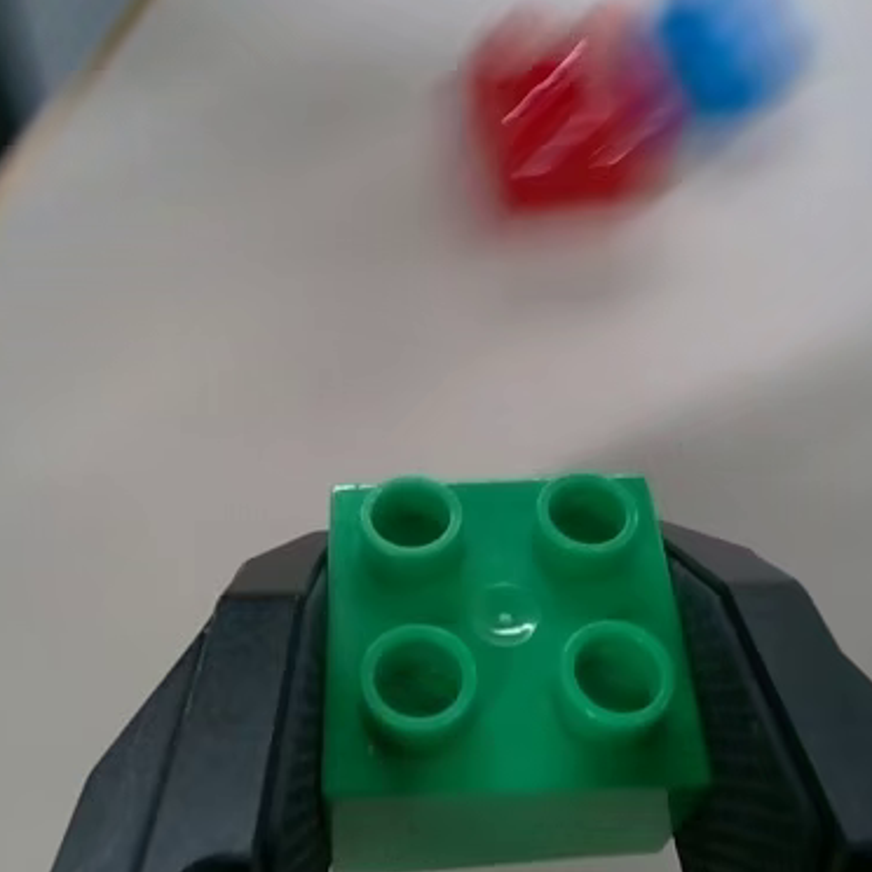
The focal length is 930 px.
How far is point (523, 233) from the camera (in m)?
0.18
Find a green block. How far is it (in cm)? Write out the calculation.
Pixel: (505, 664)
Edge pixels: (325, 680), (685, 652)
Apparent size = sqrt((685 - 325)**2 + (680 - 652)**2) = 361 px
True size ~ 3.0 cm
Depth = focal length * true size / apparent size = 930 * 3.0 / 361 = 7.7 cm
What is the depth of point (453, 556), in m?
0.08
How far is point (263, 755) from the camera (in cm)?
6.2
